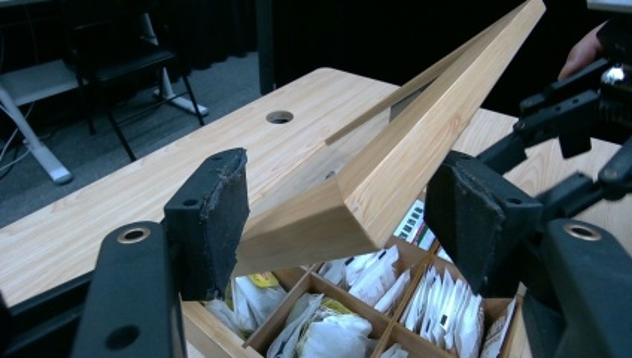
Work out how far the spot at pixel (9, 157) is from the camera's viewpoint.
159.8 centimetres
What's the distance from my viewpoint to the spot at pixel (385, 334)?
20.9 centimetres
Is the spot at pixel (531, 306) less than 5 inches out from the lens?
yep
